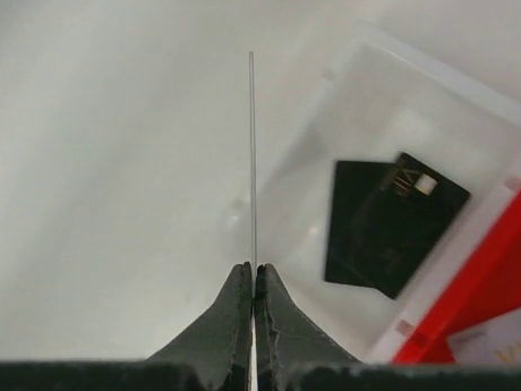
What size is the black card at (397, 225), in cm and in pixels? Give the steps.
True size ≈ 8.4 cm
Edge pixels: (361, 275), (437, 172)
Size in pixels = √((437 − 361)² + (275 − 172)²) = 128 px
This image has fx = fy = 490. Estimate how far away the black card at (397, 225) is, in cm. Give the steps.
Distance from the camera = focal length × true size ÷ size in pixels = 490 × 8.4 ÷ 128 = 32.2 cm
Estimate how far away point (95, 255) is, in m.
0.401
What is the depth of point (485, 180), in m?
0.309
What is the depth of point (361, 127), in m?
0.338
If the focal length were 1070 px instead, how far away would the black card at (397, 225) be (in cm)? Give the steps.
Distance from the camera = focal length × true size ÷ size in pixels = 1070 × 8.4 ÷ 128 = 70.2 cm
